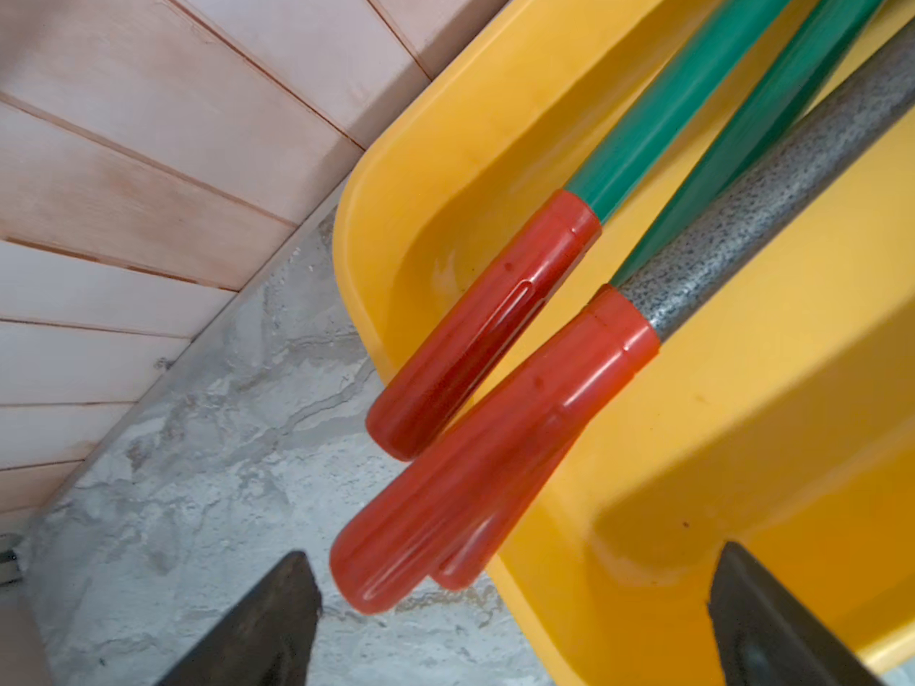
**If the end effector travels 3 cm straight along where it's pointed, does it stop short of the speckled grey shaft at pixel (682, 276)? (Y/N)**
Y

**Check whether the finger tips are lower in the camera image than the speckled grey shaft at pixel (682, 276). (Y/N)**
Y

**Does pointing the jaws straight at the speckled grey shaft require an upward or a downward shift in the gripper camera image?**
Up

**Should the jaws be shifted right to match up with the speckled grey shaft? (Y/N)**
Y

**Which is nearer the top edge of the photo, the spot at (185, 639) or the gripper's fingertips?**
The gripper's fingertips

